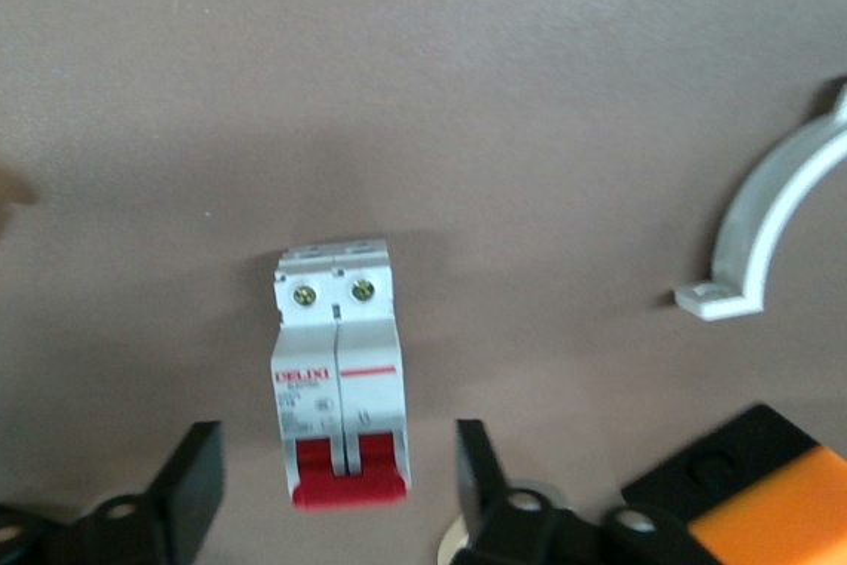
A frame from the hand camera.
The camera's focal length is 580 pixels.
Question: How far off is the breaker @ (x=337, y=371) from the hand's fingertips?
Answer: 2.4 centimeters, roughly.

